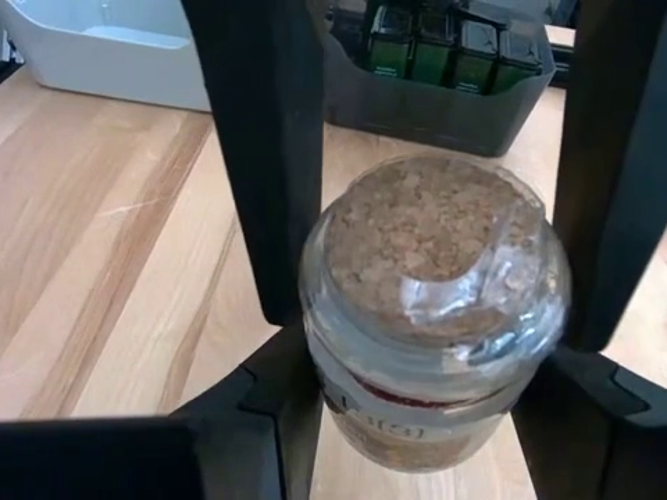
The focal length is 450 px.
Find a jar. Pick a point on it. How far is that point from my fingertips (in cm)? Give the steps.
Where the fingertips would meet: pixel (413, 328), depth: about 10.9 cm
Jar: pixel (434, 271), depth: about 5.9 cm
Forward = object depth - fingertip depth = 5.9 - 10.9 = -5.0 cm
Right of the fingertips: about -0.2 cm
Down from the fingertips: about -1.6 cm
Total distance = sqrt(forward^2 + right^2 + down^2) = sqrt((-5.0)^2 + (-0.2)^2 + (-1.6)^2) = 5.3 cm
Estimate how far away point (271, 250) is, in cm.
6.6
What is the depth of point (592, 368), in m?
0.074
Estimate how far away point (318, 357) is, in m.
0.070
